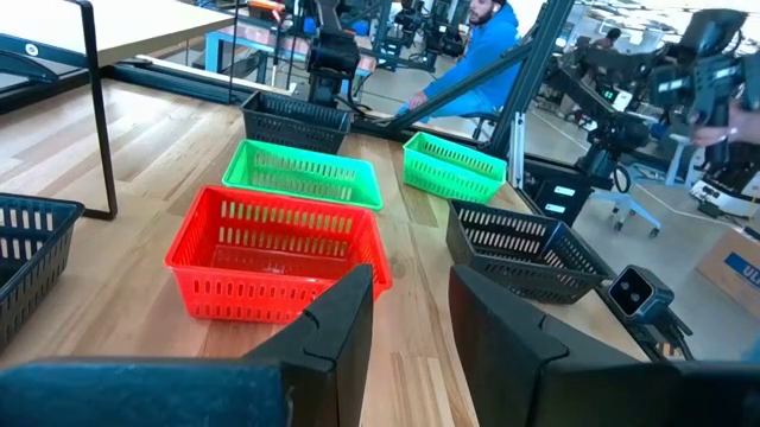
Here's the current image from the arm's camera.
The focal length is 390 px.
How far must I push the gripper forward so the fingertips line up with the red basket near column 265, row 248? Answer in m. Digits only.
0.24
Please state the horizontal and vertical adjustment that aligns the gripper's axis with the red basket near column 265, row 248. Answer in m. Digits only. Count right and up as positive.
-0.12, -0.10
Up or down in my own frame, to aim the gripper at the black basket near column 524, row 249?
down
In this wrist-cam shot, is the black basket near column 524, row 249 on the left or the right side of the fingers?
right
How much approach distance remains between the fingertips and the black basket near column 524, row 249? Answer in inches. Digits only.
14
